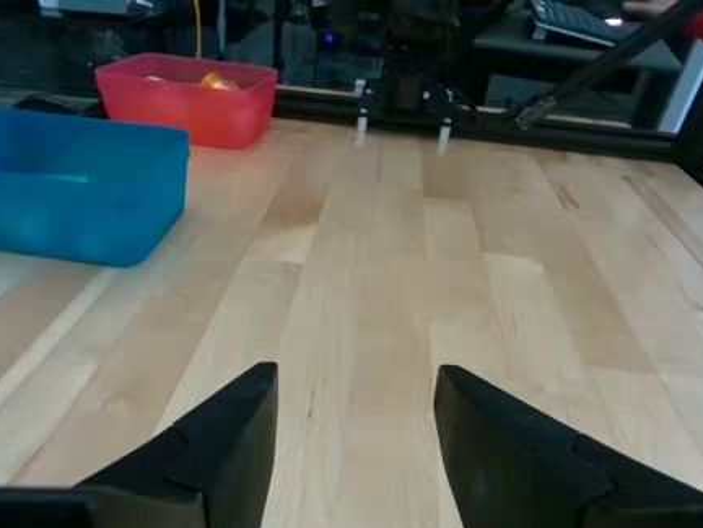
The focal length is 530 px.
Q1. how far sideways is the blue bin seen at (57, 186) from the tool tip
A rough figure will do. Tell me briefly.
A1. 18 cm to the left or so.

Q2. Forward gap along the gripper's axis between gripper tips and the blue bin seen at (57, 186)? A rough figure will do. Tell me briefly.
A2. 25 cm along the approach axis.

